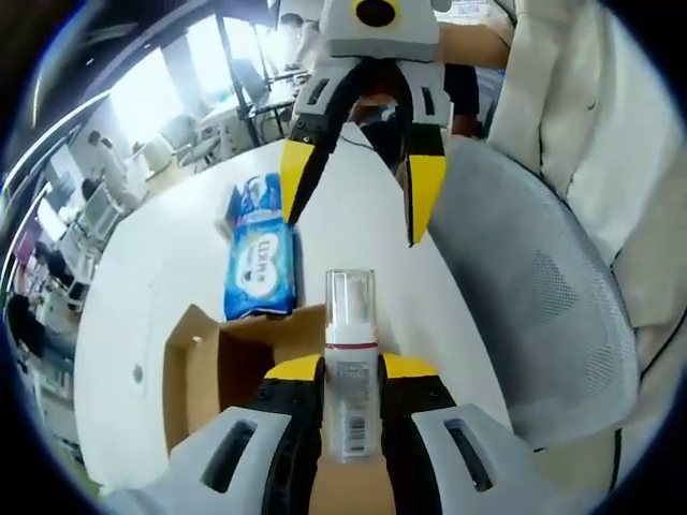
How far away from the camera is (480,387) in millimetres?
205

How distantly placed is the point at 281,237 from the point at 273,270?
6.0 centimetres

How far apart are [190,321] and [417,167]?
27.0 cm

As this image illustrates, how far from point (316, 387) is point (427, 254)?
28.6 centimetres

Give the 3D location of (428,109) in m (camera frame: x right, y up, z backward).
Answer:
(0.044, 0.083, -0.105)

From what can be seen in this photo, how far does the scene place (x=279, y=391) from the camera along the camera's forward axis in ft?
0.240

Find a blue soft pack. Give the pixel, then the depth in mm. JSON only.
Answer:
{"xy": [260, 263], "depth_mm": 318}

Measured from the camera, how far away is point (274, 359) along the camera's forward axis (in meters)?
0.261

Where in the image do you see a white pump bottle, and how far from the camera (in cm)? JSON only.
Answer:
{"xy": [351, 322], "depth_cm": 11.3}

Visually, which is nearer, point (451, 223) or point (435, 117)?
point (435, 117)

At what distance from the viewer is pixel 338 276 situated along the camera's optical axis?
12.3 centimetres

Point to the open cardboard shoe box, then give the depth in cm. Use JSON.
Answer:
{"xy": [204, 370], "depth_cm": 19.7}

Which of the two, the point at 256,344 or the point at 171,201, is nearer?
the point at 256,344

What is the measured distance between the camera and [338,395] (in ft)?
0.317

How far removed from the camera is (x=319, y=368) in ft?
0.320

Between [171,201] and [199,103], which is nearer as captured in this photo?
[171,201]

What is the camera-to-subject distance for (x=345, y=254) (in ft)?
1.149

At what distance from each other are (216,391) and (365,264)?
25.9cm

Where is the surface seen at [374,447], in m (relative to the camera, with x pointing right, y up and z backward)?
(0.012, -0.104, -0.089)

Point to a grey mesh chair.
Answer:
(538, 310)

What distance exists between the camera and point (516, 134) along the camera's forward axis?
0.665 ft

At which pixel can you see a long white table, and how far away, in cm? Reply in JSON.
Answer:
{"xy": [160, 247], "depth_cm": 44.6}
